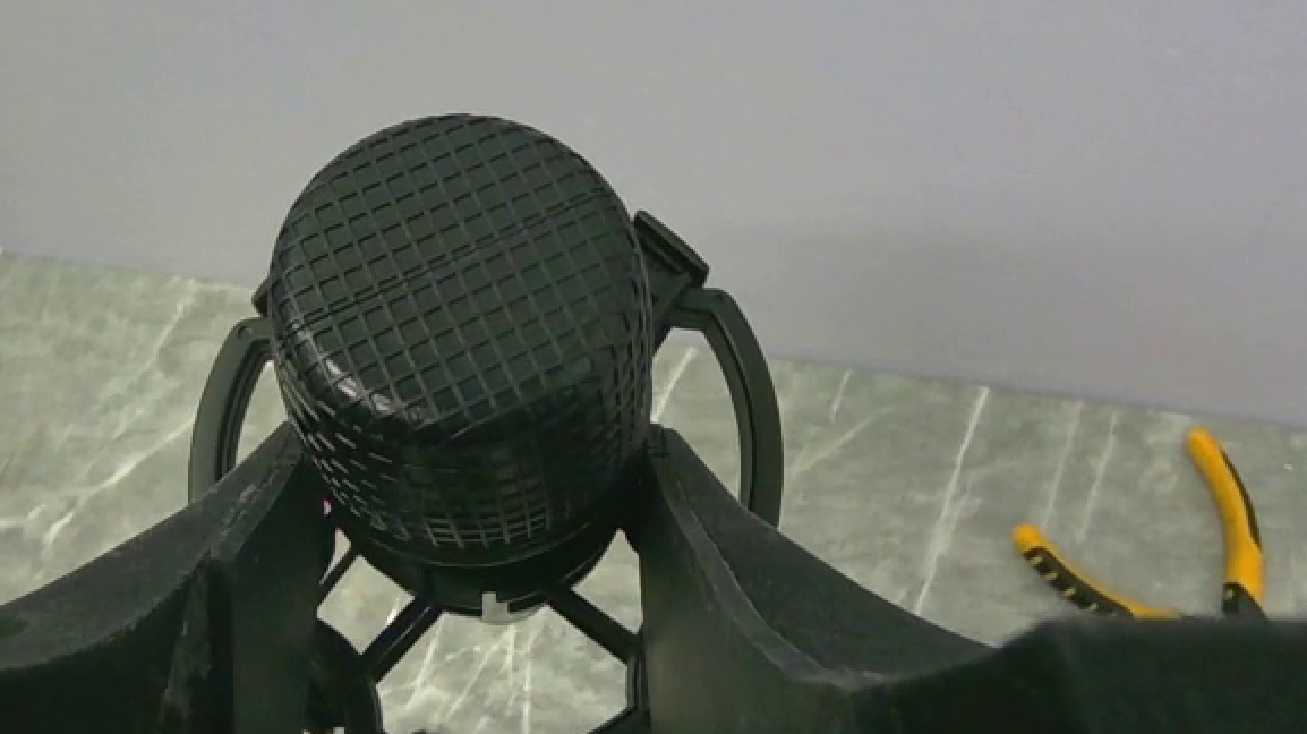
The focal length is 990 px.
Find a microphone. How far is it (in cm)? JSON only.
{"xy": [454, 293], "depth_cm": 10.6}
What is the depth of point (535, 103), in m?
0.393
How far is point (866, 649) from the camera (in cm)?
6.7
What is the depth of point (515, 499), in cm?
10.9
